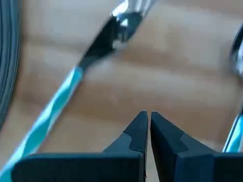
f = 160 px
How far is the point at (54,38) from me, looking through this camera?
110 millimetres
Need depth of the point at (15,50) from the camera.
109 millimetres
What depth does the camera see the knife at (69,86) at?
114 millimetres
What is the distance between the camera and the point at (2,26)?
107 millimetres
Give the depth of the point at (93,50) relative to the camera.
109 millimetres
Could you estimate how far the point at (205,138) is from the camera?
116 millimetres
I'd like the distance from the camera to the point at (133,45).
108 millimetres
